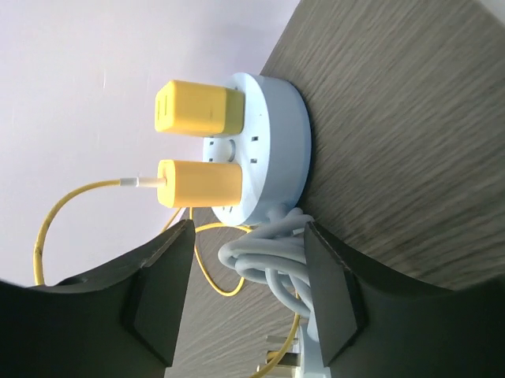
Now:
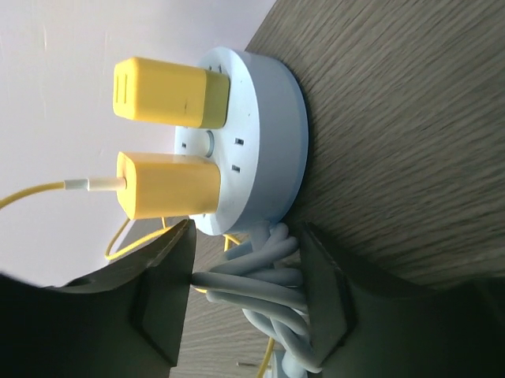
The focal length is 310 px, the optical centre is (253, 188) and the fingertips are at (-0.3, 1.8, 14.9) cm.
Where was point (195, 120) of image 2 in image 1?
[218, 126]
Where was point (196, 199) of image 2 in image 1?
[223, 191]
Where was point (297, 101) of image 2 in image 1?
[300, 110]
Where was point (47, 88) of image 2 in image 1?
[104, 117]
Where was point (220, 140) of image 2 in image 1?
[240, 144]
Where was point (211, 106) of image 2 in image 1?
[231, 116]
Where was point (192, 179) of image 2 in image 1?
[219, 175]
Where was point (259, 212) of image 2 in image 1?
[274, 197]
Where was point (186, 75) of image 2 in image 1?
[211, 92]
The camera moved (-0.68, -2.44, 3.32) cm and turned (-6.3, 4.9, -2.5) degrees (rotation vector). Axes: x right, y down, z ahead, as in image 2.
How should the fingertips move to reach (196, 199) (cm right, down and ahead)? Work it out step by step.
Match in image 1: (223, 191)
Lens distortion: small
Without the rotation = (223, 191) rotated by (6.3, -4.9, 2.5) degrees = (196, 155)
Shift in y = 155 - 199 = -44 px
Pixels from centre = 155 - 188 = -33 px
Depth = (focal length × move down - pixels from centre × move ahead) / shift = (310 × (-2.44) - (-33) × 3.32) / (-44) = (-756.4 - (-109.56)) / (-44) = -646.84 / (-44) = 14.7 cm
Right of the camera = (x - centre x) × depth / focal length = (196 - 253) × 14.7 / 310 = -2.7 cm
Down from the camera = (y - centre y) × depth / focal length = (199 - 188) × 14.7 / 310 = 0.5 cm
From the fingertips = (right, down, depth) - fingertips = (-2.7, 0.5, 14.7) - (-0.3, 1.8, 14.9) = (-2.4, -1.3, -0.2) cm
Between the fingers? maybe
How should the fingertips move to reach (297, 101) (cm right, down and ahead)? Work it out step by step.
Match in image 1: (300, 110)
Lens distortion: small
Without the rotation = (300, 110) rotated by (6.3, -4.9, 2.5) degrees = (278, 75)
Shift in y = 75 - 101 = -26 px
Pixels from centre = 75 - 188 = -113 px
Depth = (focal length × move down - pixels from centre × move ahead) / shift = (310 × (-2.44) - (-113) × 3.32) / (-26) = (-756.4 - (-375.16)) / (-26) = -381.24 / (-26) = 14.7 cm
Right of the camera = (x - centre x) × depth / focal length = (297 - 253) × 14.7 / 310 = 2.1 cm
Down from the camera = (y - centre y) × depth / focal length = (101 - 188) × 14.7 / 310 = -4.1 cm
From the fingertips = (right, down, depth) - fingertips = (2.1, -4.1, 14.7) - (-0.3, 1.8, 14.9) = (2.4, -5.9, -0.2) cm
Between the fingers? no
